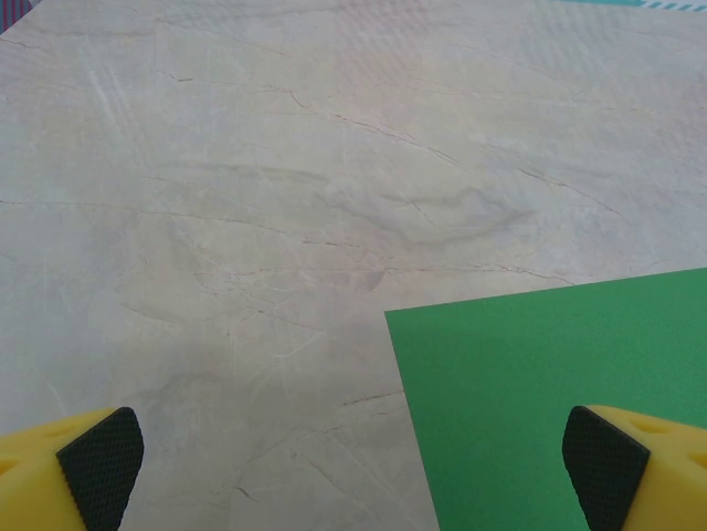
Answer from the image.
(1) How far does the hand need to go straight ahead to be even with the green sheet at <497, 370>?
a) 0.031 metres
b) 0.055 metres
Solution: b
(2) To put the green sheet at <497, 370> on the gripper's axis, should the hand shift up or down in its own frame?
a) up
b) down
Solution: b
